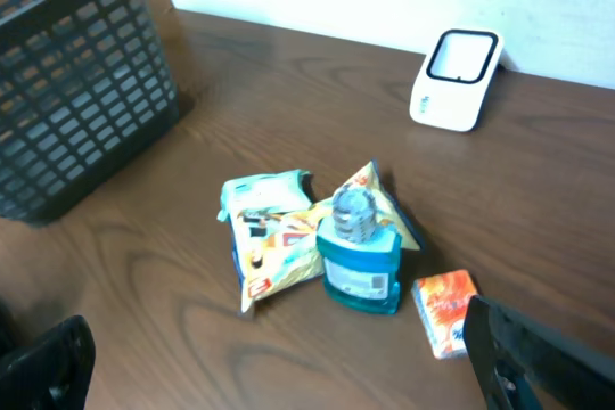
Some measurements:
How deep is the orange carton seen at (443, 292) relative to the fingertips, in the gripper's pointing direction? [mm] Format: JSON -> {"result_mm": 214}
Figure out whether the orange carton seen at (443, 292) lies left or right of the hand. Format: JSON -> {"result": "right"}
